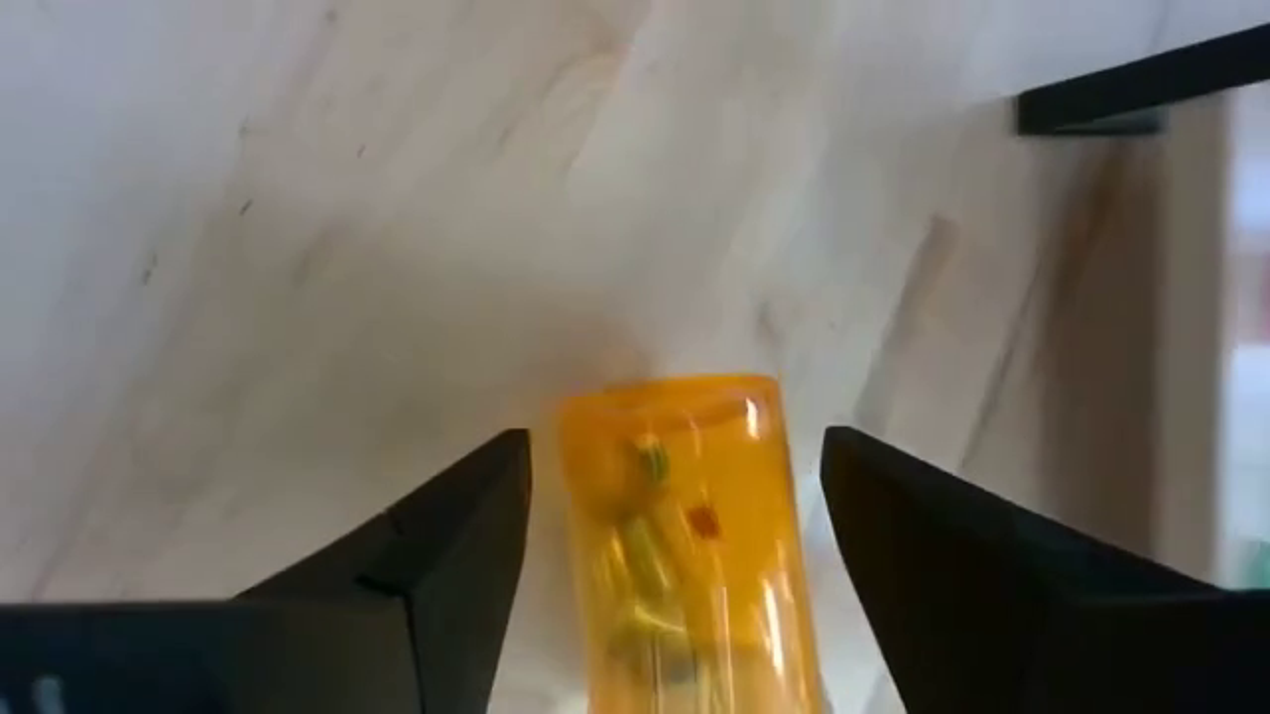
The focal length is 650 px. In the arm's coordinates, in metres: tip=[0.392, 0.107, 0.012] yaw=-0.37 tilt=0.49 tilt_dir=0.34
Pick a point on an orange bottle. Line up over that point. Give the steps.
Orange bottle: pixel (675, 520)
Going straight down, the gripper lands at: (691, 461)
Error right in the picture ~ -0.005 m
Error up in the picture ~ -0.007 m
Picture right, in the arm's axes = (cos(yaw), sin(yaw)) = (cos(-0.37), sin(-0.37)) = (0.932, -0.362)
Picture up, in the arm's axes = (-sin(yaw), cos(yaw)) = (0.362, 0.932)
Move = error right * picture right + error up * picture up = -0.005 * (0.932, -0.362) + (-0.007) * (0.362, 0.932) = (-0.007, -0.005) m
New position = tip + move = (0.392, 0.107) + (-0.007, -0.005) = (0.385, 0.102) m
Distance to move = sqrt((-0.007)**2 + (-0.005)**2) = 0.009 m
Lined up before the move (within 0.02 m)? 0.009 < 0.02, so yes
